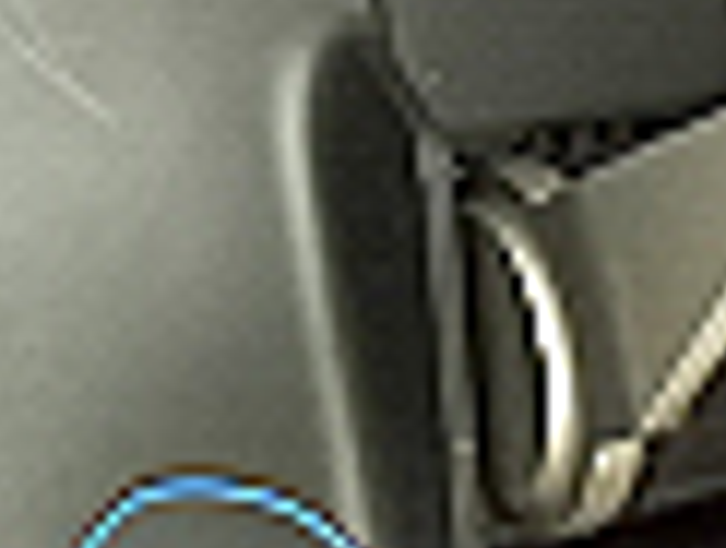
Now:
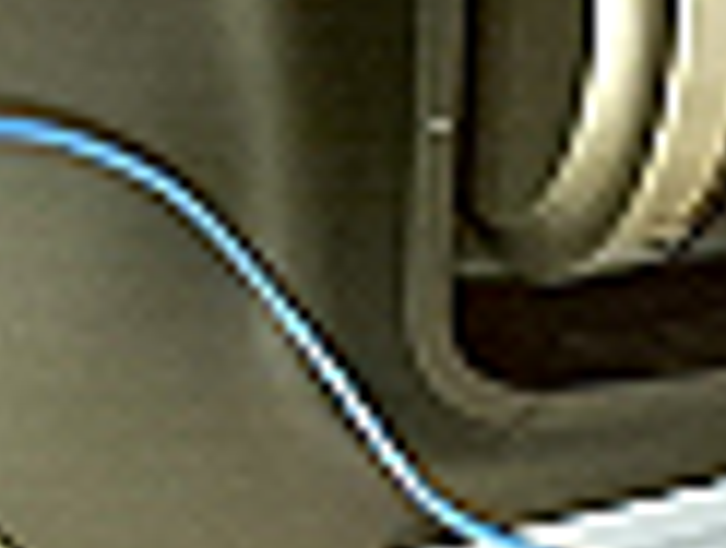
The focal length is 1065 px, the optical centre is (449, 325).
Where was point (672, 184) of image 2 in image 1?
[610, 470]
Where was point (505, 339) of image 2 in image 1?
out of view
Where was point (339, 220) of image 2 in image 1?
[405, 516]
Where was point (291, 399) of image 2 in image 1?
out of view
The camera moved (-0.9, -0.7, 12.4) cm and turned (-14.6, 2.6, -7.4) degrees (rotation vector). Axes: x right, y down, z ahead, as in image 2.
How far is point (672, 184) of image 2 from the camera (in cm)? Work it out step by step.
In image 1: (610, 470)
Lens distortion: small
Without the rotation = (610, 470) rotated by (14.6, -2.6, 7.4) degrees = (558, 214)
Parallax in x = 558 − 672 = -114 px
Pixels from centre = 558 − 449 = 109 px
Depth = (focal length × move right − pixels from centre × move ahead) ÷ parallax = (1065 × (-0.9) − 109 × 12.4) ÷ (-114) = (-958.5 − 1351.6) ÷ (-114) = -2310.1 ÷ (-114) = 20.3 cm
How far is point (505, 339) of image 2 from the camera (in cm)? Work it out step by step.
In image 1: out of view, so can't triangulate
Depth by eye ≈ 29.8 cm
